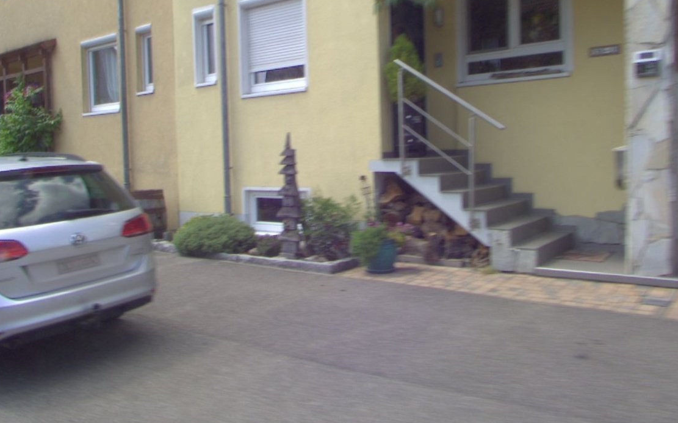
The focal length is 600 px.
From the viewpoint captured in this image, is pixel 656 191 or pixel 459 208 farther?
pixel 459 208

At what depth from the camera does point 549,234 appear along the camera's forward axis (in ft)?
25.1

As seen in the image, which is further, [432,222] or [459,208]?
[432,222]

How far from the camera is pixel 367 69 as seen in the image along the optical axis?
7409 mm

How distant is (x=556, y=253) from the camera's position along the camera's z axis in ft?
23.0

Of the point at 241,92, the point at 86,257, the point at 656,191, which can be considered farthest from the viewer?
the point at 241,92

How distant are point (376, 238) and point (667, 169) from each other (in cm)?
285

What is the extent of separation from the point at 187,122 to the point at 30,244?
5.94 m

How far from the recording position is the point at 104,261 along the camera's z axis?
4.18m

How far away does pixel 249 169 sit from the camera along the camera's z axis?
873 centimetres

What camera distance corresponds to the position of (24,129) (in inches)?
449

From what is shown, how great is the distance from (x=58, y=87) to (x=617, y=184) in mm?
10122

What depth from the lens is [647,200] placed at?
5873mm

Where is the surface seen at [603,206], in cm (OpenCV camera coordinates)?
(313, -7, 736)

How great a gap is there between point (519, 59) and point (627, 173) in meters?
2.54

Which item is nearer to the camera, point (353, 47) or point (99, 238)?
point (99, 238)

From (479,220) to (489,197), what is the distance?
887mm

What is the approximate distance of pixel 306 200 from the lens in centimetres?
828

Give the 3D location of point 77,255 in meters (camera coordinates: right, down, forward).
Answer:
(-1.78, 0.29, 4.00)

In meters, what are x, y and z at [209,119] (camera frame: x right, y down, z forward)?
(-2.03, -1.37, 9.17)

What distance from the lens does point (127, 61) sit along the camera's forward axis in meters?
10.2

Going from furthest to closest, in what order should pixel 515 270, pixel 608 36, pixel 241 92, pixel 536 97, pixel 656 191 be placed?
pixel 241 92 > pixel 536 97 > pixel 608 36 > pixel 515 270 > pixel 656 191

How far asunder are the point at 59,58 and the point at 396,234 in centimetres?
841
